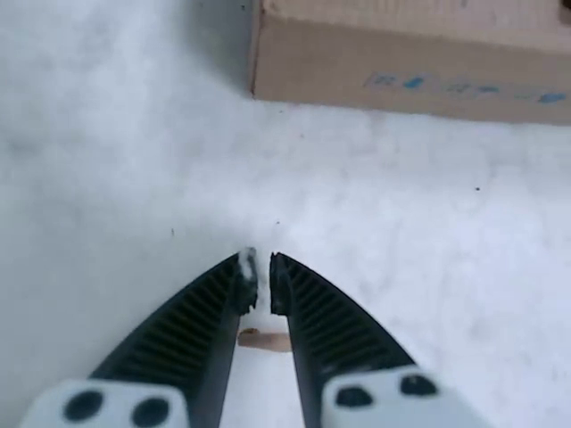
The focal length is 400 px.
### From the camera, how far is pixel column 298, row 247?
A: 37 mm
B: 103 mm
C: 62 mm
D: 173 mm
D

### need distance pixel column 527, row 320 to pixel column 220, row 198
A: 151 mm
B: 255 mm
A

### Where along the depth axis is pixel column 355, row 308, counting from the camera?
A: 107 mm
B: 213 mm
A

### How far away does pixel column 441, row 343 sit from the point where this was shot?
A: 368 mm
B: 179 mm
B

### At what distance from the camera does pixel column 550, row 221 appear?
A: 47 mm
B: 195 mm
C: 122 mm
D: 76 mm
B

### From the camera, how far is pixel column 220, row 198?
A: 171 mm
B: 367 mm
A

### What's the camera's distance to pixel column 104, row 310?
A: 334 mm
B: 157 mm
B

